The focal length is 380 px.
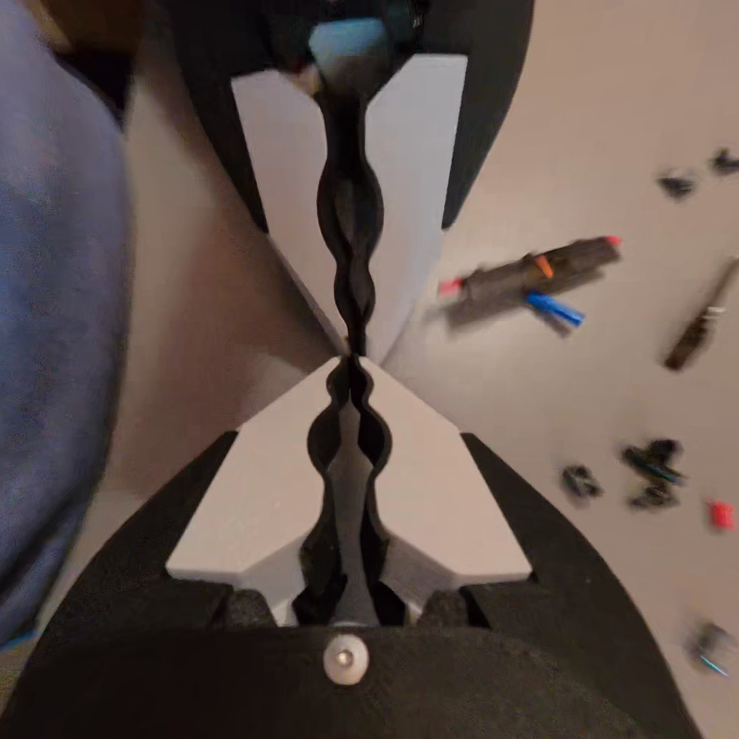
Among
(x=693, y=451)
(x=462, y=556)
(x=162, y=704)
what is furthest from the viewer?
(x=693, y=451)

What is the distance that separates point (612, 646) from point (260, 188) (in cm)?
13.5

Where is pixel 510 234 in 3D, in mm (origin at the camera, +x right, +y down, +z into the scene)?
(63, -61, 185)

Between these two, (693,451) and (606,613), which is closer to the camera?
(606,613)

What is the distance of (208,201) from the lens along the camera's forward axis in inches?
7.29

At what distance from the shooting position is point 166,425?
0.158m

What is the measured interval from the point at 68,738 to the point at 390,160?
131 millimetres

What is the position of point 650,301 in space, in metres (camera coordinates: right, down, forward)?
(0.123, -0.029, 0.179)

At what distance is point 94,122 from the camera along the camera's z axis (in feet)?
0.564

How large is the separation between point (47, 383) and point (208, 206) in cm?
10.5

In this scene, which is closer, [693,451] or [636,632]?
[636,632]

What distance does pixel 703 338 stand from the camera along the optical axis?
167 mm

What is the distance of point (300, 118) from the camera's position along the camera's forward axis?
4.37 inches

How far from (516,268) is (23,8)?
226 mm

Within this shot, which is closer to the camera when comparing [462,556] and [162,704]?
[162,704]

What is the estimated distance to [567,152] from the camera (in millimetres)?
196

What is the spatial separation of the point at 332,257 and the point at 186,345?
3.27 inches

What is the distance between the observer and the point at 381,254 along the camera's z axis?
127 millimetres

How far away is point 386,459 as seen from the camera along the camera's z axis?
8.8 cm

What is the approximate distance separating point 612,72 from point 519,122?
54 millimetres

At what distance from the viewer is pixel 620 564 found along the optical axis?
0.500 feet

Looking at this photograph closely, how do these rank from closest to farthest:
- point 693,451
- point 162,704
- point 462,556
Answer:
point 162,704 → point 462,556 → point 693,451

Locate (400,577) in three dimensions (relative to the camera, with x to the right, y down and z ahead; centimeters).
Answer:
(0.5, 3.9, 7.0)
